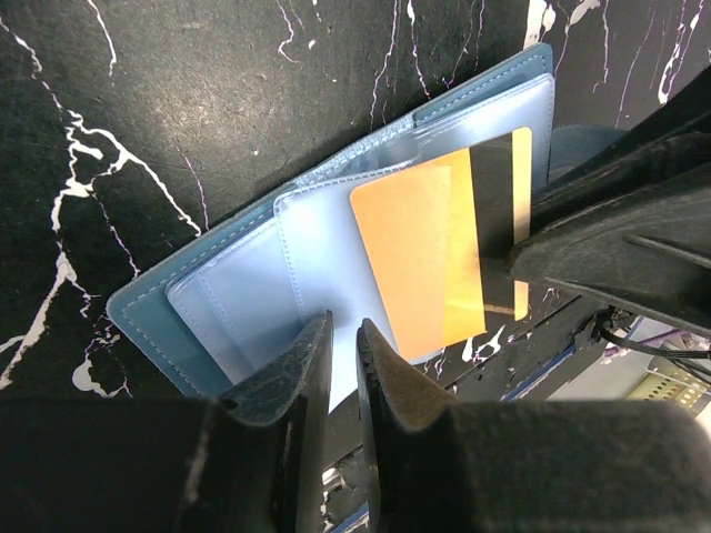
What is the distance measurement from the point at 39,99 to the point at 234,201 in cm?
4.6

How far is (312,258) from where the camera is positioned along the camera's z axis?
127mm

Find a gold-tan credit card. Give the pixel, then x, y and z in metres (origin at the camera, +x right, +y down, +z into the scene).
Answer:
(428,261), at (0.027, -0.003, 0.145)

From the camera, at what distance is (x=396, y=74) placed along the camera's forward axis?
0.126 metres

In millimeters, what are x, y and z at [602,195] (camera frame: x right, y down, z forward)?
(85, -25, 145)

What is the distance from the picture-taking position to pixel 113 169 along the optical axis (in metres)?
0.093

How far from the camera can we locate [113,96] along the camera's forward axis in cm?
8.6

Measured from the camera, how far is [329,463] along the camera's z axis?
0.707 feet

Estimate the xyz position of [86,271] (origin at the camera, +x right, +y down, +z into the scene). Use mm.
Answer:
(-60, 0, 99)

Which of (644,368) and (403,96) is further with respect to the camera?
(644,368)

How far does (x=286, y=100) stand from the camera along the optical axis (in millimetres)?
109

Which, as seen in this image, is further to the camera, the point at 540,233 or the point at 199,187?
the point at 540,233

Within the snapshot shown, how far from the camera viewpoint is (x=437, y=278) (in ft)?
0.496

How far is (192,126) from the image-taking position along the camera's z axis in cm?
9.8

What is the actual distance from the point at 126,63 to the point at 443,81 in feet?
0.307

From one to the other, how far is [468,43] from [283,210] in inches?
3.21

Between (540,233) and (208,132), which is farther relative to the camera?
(540,233)

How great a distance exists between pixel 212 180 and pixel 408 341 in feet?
0.325
